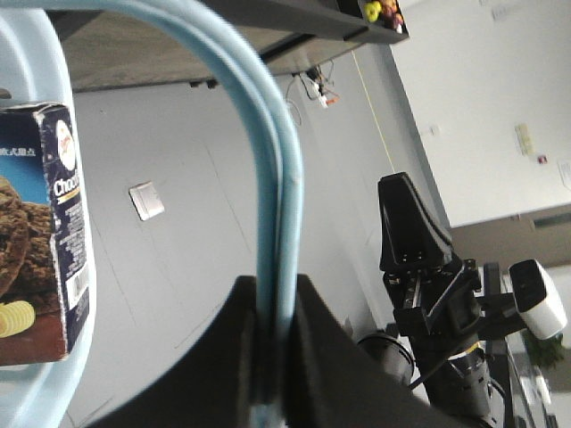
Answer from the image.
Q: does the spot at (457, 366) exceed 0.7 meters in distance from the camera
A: No.
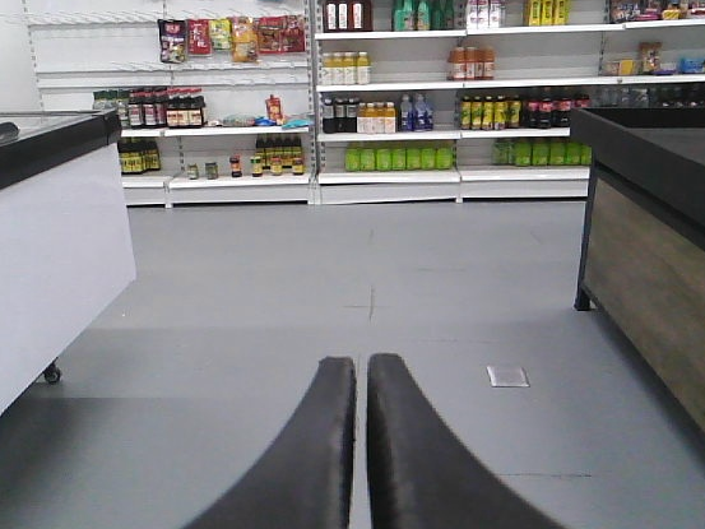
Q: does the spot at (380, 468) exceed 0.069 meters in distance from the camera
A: Yes.
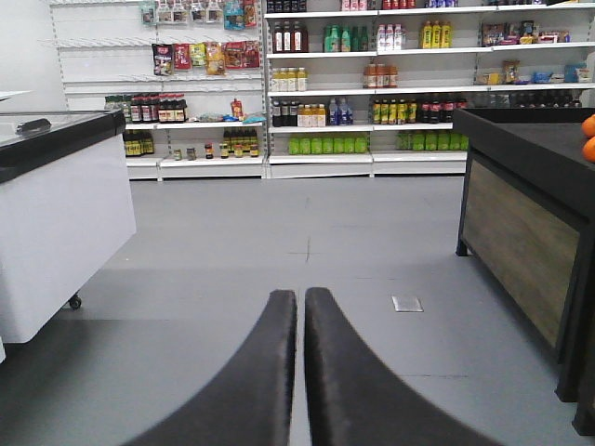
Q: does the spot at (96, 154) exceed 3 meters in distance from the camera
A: No.
